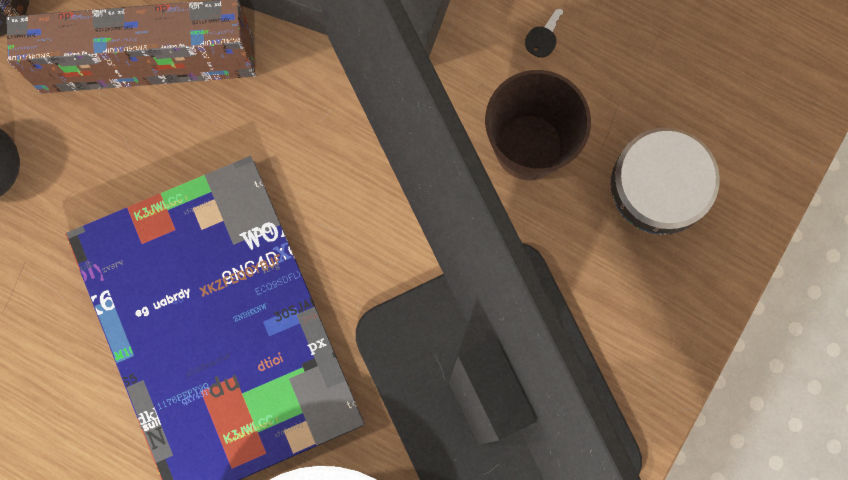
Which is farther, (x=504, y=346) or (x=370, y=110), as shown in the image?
(x=370, y=110)

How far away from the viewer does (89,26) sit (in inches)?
38.18

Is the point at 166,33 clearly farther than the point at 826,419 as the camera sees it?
No

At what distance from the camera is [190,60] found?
0.999 metres

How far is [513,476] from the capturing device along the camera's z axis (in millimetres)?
986

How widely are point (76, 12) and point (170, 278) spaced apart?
0.223 metres

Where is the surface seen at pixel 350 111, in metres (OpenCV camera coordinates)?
(-0.062, -0.109, 1.049)

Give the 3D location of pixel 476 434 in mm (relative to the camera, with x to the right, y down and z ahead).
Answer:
(40, 150, 949)

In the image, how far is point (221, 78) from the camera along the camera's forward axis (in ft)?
3.447

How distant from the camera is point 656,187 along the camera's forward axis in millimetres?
1002

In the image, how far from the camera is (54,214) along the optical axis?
103.3cm

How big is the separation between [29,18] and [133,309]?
244 millimetres

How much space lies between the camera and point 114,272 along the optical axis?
1004 millimetres

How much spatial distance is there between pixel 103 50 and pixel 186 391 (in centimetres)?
27.7

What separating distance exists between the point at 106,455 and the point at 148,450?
0.112 ft

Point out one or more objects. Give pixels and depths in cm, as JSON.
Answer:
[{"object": "cup", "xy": [537, 123], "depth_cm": 104.3}, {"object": "key", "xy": [543, 37], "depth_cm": 105.7}]

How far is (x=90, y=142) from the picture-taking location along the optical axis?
104.4 cm

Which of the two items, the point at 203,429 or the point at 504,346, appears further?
the point at 203,429
